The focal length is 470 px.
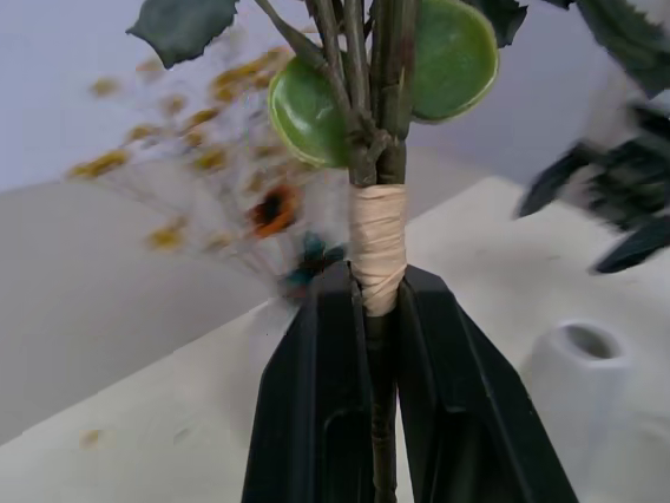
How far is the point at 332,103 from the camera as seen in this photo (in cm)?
8.4

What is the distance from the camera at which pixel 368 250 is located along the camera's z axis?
0.084 metres

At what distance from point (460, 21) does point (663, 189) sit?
0.924 feet

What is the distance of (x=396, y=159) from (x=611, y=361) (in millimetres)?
245

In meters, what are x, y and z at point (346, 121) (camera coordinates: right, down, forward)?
(0.002, -0.023, 0.082)

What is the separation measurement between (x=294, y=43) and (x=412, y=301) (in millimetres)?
55

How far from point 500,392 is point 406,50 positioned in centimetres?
5.7

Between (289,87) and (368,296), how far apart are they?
42mm

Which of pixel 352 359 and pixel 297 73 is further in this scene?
pixel 297 73

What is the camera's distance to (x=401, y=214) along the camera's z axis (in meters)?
0.086

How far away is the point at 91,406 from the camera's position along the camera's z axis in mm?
367

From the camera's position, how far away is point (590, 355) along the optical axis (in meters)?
0.272

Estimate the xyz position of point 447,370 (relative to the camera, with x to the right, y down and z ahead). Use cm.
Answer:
(1.6, 1.7, 6.6)

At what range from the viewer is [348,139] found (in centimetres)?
8.3

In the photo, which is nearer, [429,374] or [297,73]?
[429,374]

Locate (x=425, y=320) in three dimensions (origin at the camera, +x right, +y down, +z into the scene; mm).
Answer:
(14, 11, 74)

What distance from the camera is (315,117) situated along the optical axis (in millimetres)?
84

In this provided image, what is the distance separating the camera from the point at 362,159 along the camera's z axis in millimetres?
81

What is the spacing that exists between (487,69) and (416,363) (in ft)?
0.179

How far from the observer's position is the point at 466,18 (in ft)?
0.277
